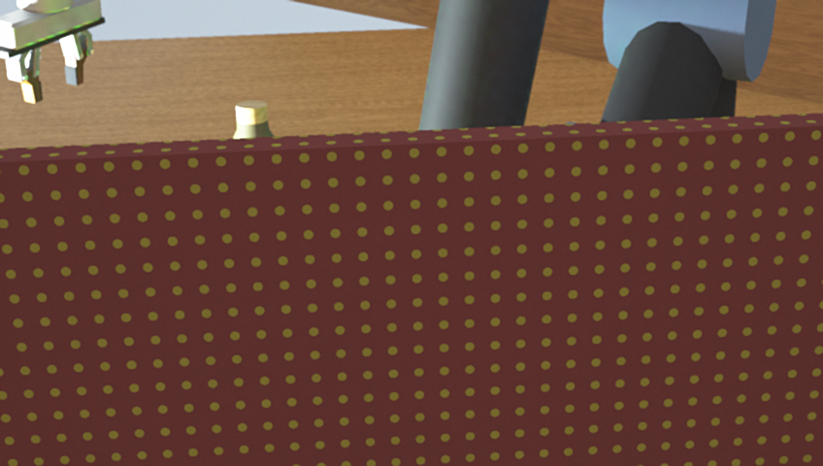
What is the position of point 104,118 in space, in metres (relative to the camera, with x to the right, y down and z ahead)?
(-1.067, -0.396, 4.456)

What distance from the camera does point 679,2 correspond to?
0.869 m

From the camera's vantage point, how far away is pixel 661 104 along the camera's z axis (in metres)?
0.854

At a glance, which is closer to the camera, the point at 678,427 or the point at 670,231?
the point at 670,231

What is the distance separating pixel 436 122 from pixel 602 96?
12.047 ft

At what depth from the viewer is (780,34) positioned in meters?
4.469

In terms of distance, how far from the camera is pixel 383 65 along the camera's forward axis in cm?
506.3

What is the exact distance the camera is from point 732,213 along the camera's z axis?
596 millimetres

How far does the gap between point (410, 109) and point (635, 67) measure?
3.632m

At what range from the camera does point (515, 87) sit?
0.977 meters

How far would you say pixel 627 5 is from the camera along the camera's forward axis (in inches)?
34.85

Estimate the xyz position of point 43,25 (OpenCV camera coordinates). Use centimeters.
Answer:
(-33.1, -18.6, 115.3)

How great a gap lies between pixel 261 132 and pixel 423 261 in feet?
2.296

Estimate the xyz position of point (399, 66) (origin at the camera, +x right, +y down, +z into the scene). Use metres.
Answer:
(-0.048, -0.654, 5.044)

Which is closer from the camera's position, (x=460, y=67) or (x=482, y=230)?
(x=482, y=230)

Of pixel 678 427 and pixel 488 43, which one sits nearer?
pixel 678 427

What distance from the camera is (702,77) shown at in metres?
0.865

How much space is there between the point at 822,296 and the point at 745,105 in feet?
13.044

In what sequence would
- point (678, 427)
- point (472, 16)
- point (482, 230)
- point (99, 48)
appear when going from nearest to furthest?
1. point (482, 230)
2. point (678, 427)
3. point (472, 16)
4. point (99, 48)

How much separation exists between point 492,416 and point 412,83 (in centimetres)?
423.5

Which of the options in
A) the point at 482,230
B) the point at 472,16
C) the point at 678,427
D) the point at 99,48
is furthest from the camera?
the point at 99,48

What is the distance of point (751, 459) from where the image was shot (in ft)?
2.121
